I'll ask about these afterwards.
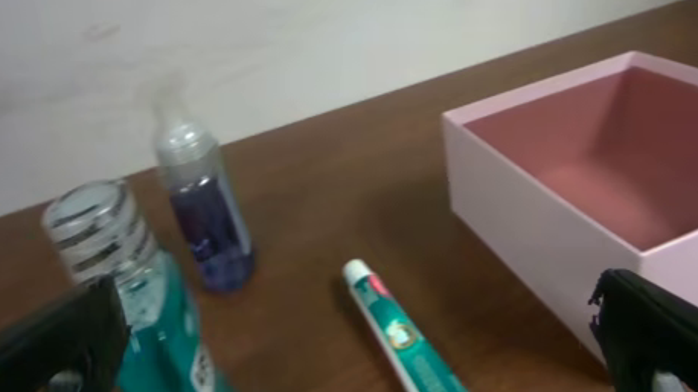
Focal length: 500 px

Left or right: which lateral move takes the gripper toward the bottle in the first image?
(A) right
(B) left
B
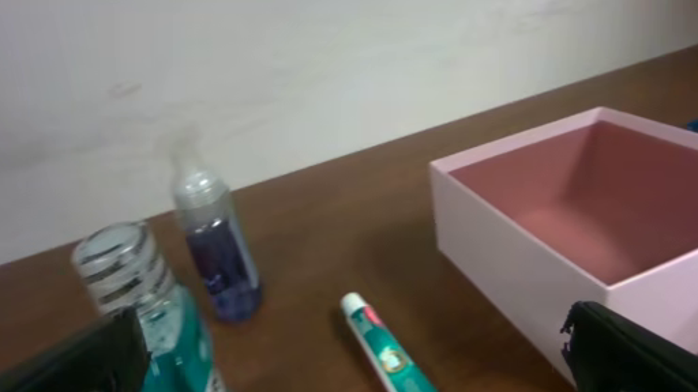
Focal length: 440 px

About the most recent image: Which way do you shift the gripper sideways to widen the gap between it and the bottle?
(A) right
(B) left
A
